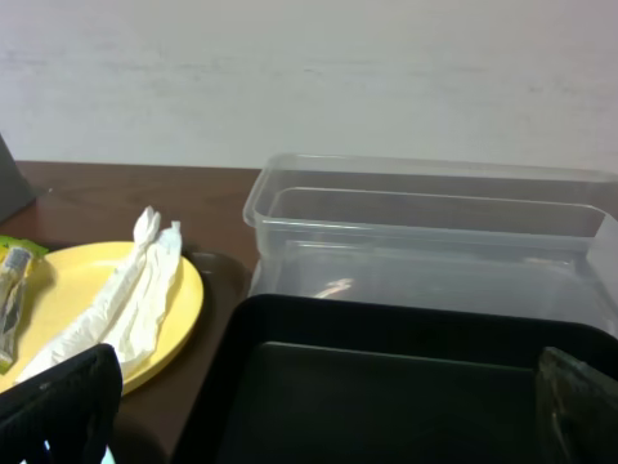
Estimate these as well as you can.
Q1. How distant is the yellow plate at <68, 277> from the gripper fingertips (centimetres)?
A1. Something like 36.1 cm.

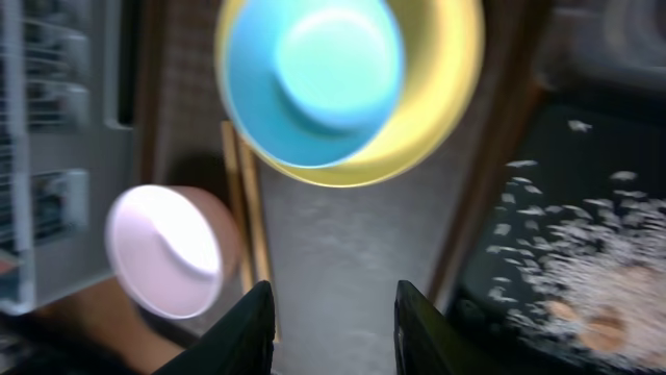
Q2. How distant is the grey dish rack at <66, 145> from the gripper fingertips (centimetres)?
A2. Something like 28.3 cm.

